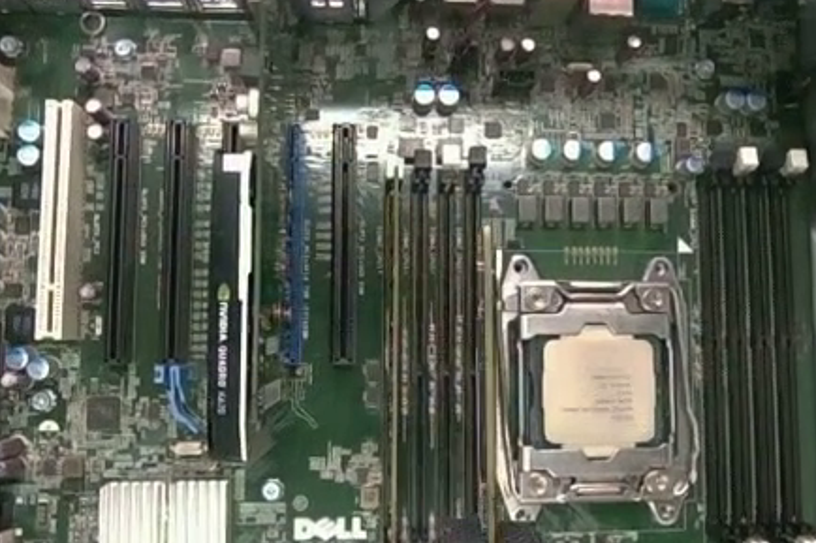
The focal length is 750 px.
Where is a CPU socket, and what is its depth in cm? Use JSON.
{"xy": [596, 412], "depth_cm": 27.8}
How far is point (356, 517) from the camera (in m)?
0.28
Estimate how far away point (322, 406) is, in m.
0.28
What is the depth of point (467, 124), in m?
0.29
